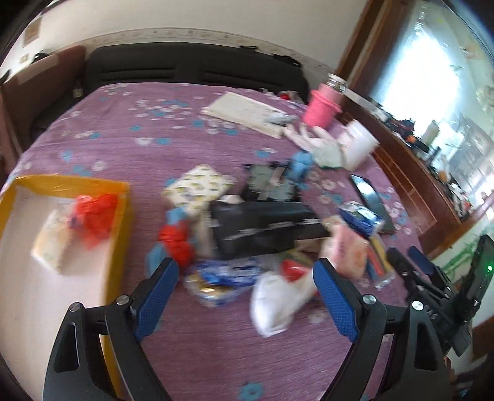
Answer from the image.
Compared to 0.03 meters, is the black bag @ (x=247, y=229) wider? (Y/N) Y
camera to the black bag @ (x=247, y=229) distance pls 15.8 centimeters
